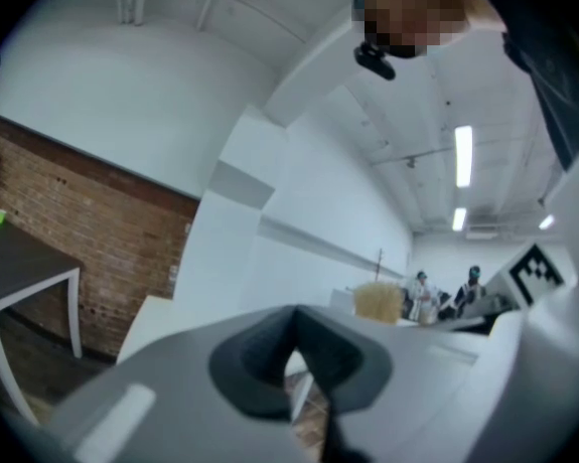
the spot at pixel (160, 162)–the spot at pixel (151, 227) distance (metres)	0.42
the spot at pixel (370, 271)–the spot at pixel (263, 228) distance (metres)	2.17
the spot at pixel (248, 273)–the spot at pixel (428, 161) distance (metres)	3.38
